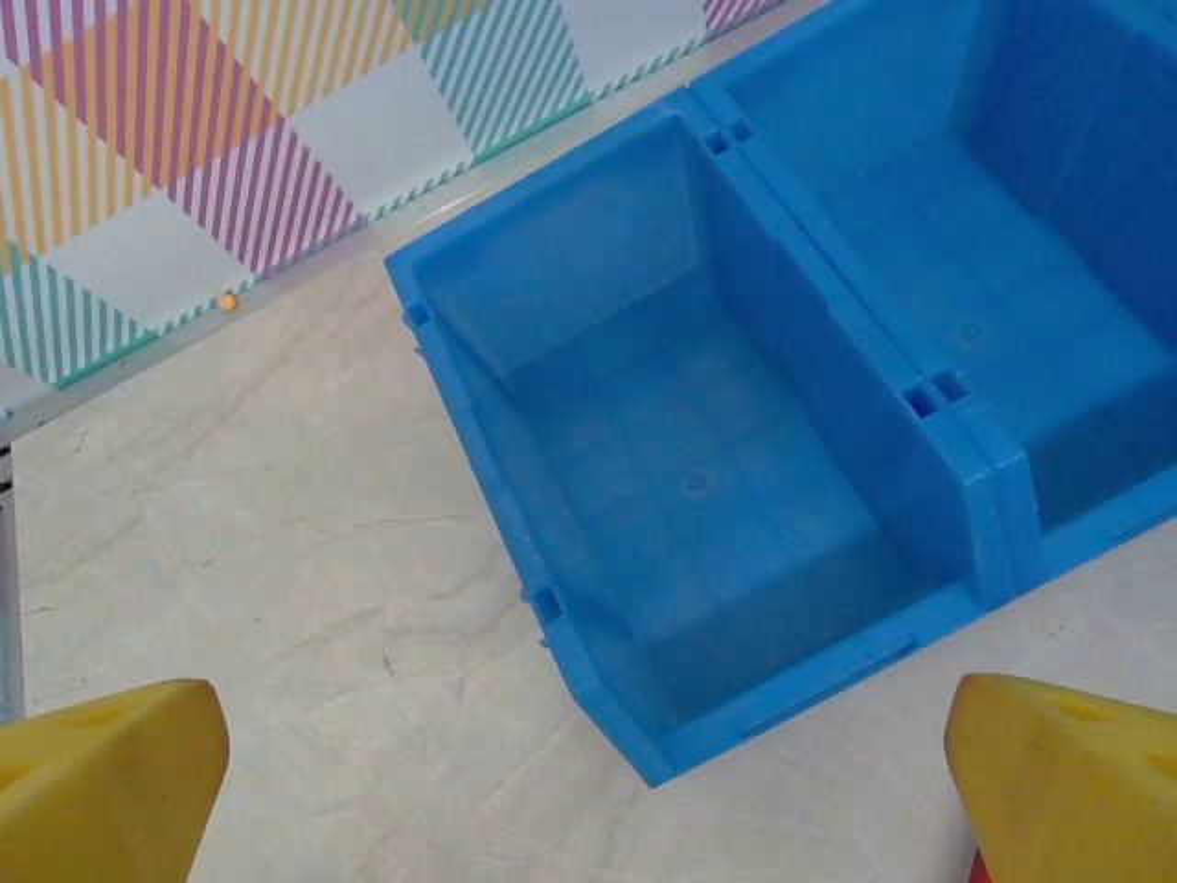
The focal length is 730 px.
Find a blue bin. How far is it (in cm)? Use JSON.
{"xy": [745, 506], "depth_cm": 34.9}
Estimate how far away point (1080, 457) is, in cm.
31.9
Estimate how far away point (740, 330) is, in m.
0.381
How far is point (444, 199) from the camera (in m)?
0.497
